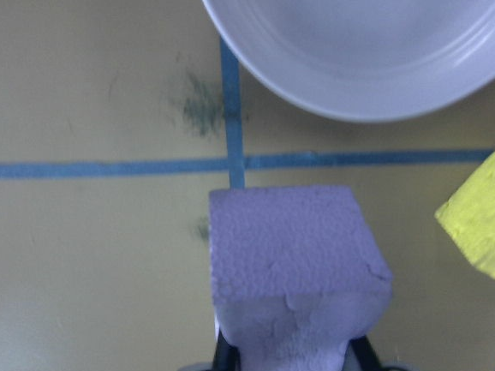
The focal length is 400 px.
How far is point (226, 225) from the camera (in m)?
0.142
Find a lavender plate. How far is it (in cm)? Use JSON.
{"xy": [367, 44], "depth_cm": 22.3}
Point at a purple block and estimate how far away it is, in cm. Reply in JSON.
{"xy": [298, 268], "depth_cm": 12.7}
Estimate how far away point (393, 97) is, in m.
0.225
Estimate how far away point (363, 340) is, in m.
0.136
